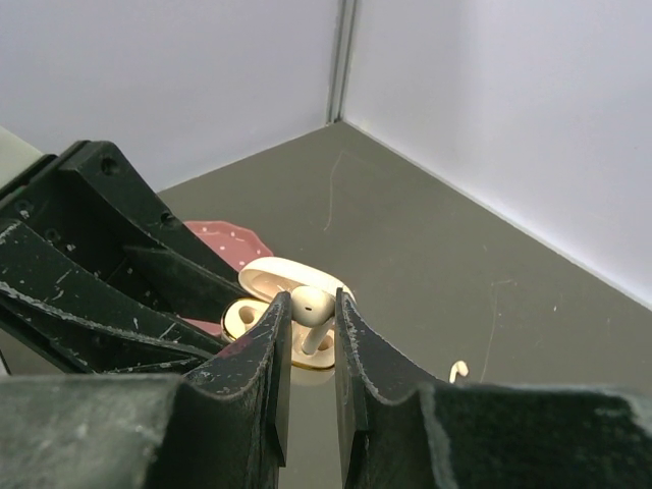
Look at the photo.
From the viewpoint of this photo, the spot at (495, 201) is 73.1cm away.
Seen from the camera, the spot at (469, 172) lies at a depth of 74.9cm.
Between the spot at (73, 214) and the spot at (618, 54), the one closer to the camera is the spot at (73, 214).
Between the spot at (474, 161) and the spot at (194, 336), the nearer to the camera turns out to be the spot at (194, 336).
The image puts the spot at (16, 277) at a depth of 13.0cm.
